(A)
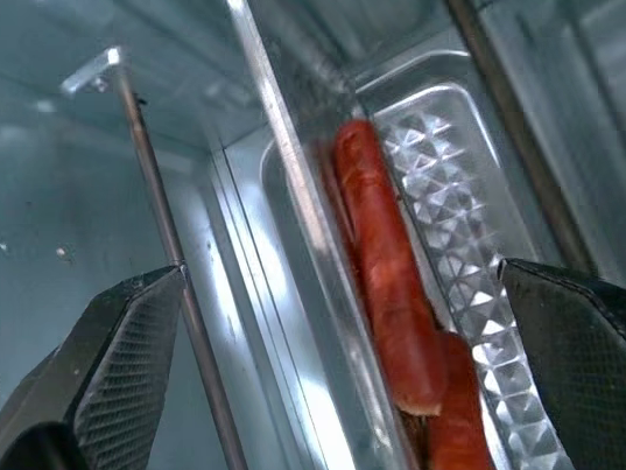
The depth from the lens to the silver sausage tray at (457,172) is 28.2 cm.
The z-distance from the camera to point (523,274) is 9.6 cm.
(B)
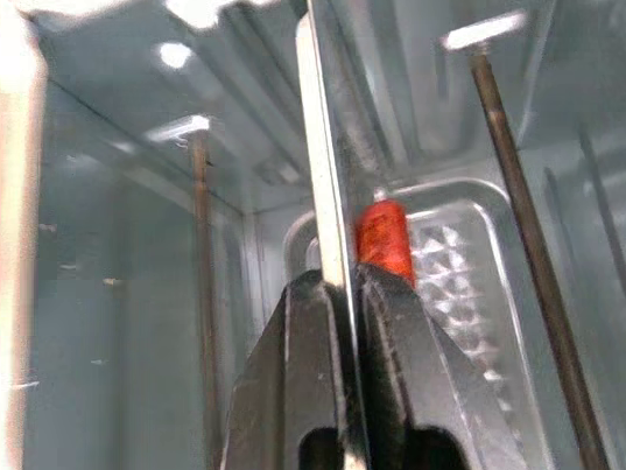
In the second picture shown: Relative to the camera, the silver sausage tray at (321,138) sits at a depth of 9.6 cm.
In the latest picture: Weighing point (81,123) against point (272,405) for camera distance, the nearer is point (272,405).
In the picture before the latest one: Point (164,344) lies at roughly 8.7 cm from the camera.
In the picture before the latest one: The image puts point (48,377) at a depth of 6.1 cm.
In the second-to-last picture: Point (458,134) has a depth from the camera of 28.3 cm.
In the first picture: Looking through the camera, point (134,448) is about 7.0 cm away.
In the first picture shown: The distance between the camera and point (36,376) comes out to 6.3 cm.
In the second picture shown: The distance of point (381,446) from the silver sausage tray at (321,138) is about 5.9 cm.
